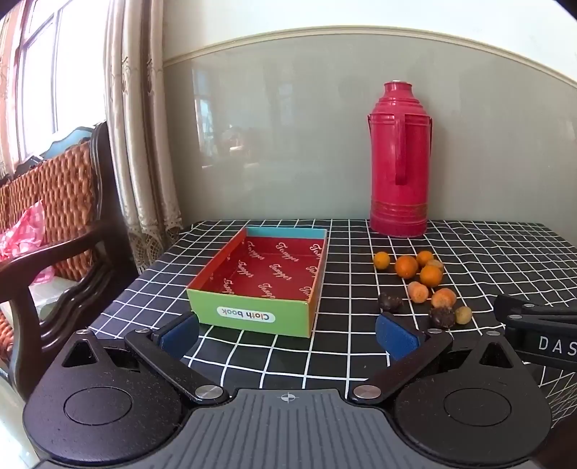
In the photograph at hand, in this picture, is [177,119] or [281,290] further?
[177,119]

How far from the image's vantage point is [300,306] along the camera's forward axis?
297mm

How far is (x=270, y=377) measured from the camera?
0.870 ft

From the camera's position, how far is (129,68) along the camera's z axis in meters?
0.509

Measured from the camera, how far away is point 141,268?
74.1 cm

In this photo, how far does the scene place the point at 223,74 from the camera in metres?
0.634

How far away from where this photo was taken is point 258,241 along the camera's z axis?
53.6 centimetres

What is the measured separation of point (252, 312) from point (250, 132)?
549 mm

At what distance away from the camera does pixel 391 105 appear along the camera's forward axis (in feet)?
1.587

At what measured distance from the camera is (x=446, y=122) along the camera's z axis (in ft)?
1.880

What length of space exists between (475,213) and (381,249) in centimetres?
39.2

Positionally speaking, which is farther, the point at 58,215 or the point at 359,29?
the point at 58,215

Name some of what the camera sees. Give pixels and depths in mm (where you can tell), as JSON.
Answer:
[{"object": "tall red thermos", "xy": [399, 160], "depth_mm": 491}, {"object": "wooden chair", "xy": [54, 231]}, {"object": "shallow cardboard box", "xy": [252, 317], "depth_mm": 322}]

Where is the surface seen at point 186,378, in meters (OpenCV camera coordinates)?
(-0.028, 0.035, 0.064)

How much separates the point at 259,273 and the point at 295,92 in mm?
488

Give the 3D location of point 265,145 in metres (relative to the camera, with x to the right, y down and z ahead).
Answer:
(-0.061, -0.284, 0.699)

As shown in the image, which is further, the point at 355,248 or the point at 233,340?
the point at 355,248

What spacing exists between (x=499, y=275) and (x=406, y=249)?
0.207 metres
